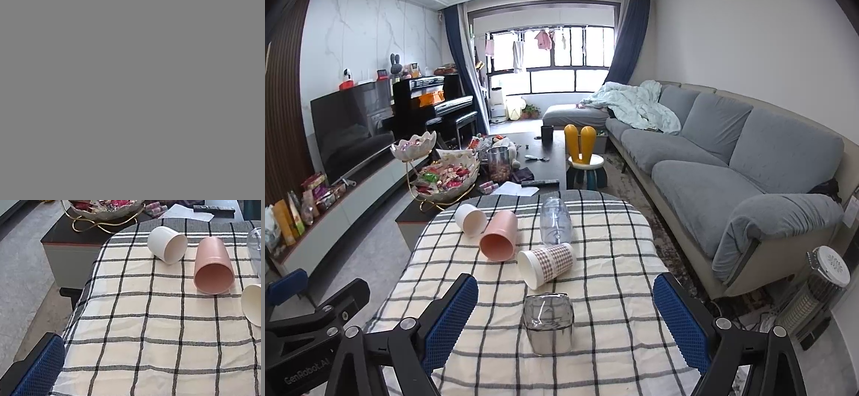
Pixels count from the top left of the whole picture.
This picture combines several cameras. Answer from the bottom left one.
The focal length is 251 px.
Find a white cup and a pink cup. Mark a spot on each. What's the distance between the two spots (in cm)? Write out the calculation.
White cup: pixel (167, 244), depth ≈ 50.0 cm
Pink cup: pixel (212, 271), depth ≈ 46.9 cm
Gap in the image plane ≈ 9.9 cm
Depth gap = 50.0 - 46.9 = 3.1 cm
Distance = sqrt(gap in the image plane^2 + depth gap^2) = sqrt(9.9^2 + 3.1^2) = 10.4 cm
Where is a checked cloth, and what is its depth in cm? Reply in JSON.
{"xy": [171, 354], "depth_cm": 36.8}
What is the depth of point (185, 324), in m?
0.415
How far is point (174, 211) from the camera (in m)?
0.909
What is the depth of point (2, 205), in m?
1.499
